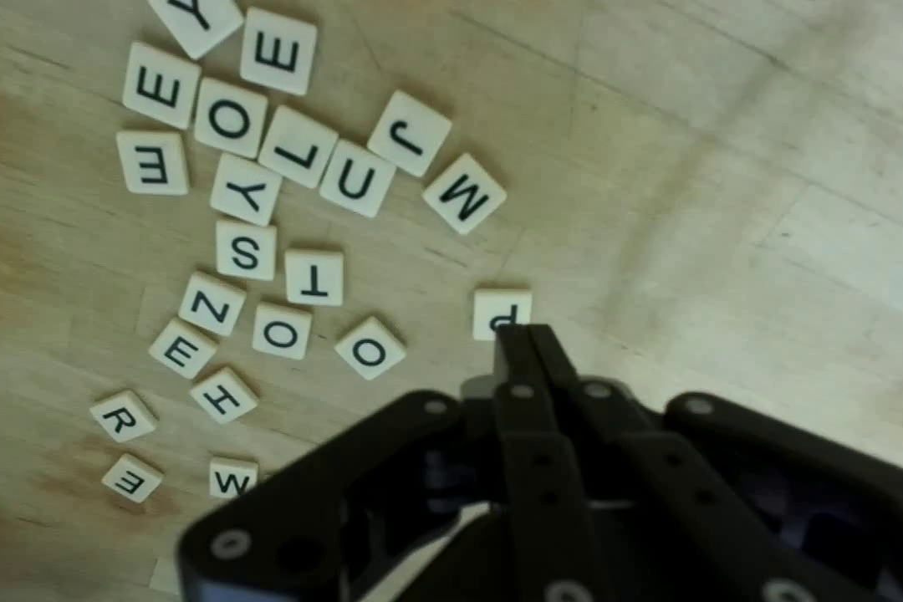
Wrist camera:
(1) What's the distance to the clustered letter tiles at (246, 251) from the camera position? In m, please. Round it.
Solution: 0.20 m.
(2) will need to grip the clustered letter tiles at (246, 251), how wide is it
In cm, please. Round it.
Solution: 2 cm.
